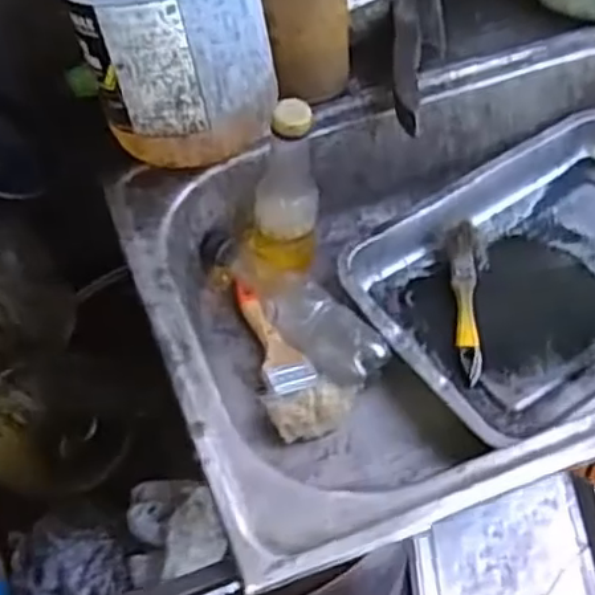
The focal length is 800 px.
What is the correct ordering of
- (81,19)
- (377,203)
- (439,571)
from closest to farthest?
1. (81,19)
2. (377,203)
3. (439,571)

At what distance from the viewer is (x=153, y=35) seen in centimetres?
61.3

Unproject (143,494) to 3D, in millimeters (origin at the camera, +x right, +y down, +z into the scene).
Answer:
(-141, 184, 740)

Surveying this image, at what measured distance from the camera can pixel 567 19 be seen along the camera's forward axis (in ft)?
2.71

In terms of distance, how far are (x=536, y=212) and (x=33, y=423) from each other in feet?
1.82

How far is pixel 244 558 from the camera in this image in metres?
0.48

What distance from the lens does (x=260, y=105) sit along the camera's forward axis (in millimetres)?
687

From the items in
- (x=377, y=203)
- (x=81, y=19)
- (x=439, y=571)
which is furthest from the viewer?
(x=439, y=571)

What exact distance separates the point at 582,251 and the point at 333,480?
0.35 metres

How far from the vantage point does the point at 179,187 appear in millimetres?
712

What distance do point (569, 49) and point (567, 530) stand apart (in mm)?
853

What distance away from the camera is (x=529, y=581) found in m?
1.28

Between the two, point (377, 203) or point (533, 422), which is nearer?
point (533, 422)

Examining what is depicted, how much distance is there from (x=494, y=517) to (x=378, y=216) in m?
0.74

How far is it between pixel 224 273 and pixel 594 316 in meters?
0.34

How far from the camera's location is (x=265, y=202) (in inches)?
27.41

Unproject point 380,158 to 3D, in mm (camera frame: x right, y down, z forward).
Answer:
(82, -133, 782)

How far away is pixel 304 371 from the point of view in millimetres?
689

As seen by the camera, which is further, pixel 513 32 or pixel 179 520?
pixel 513 32

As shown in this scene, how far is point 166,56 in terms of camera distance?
0.62 meters

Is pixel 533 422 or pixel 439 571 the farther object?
pixel 439 571

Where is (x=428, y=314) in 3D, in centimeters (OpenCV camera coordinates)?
(12.3, 1.7, 74.0)

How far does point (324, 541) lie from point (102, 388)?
0.51 meters
